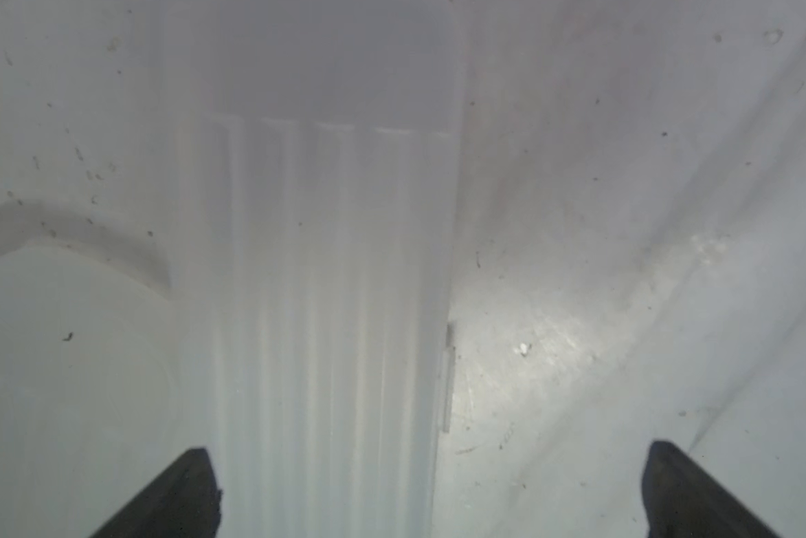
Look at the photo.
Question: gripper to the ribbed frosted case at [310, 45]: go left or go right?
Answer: left

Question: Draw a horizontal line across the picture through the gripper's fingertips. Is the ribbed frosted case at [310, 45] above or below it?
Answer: above

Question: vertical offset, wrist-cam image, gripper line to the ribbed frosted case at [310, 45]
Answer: up: 69 millimeters

